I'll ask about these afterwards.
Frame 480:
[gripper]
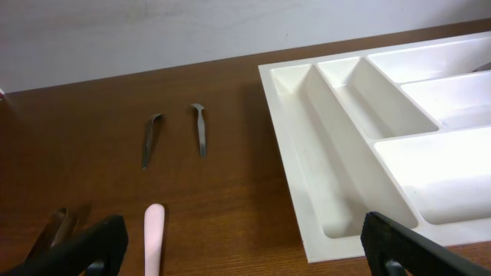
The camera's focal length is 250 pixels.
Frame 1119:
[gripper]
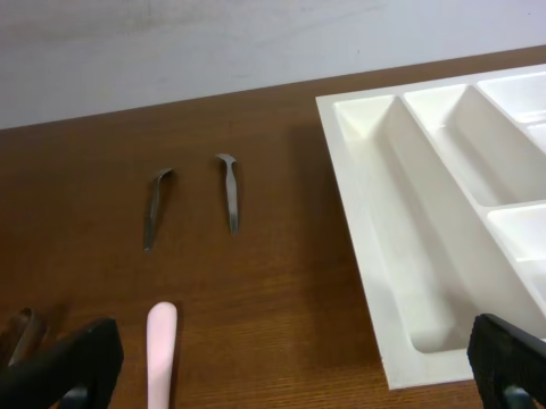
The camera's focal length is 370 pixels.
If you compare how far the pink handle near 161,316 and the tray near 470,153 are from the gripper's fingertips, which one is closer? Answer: The pink handle
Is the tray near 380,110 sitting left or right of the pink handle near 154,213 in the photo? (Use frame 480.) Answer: Right
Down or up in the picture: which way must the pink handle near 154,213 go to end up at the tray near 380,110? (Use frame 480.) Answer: Up
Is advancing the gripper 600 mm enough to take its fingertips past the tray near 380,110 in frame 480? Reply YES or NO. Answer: YES
